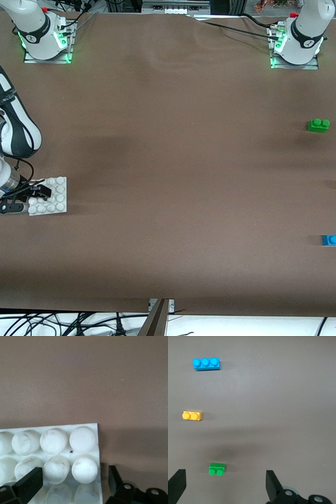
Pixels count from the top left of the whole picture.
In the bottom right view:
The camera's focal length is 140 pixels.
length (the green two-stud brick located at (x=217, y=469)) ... 6.7 centimetres.
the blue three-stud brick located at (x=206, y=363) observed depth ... 48.1 centimetres.
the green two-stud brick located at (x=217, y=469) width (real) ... 4.7 centimetres.
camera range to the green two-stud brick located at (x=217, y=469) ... 55.8 centimetres.
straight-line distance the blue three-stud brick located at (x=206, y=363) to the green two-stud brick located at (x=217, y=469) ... 41.0 centimetres.
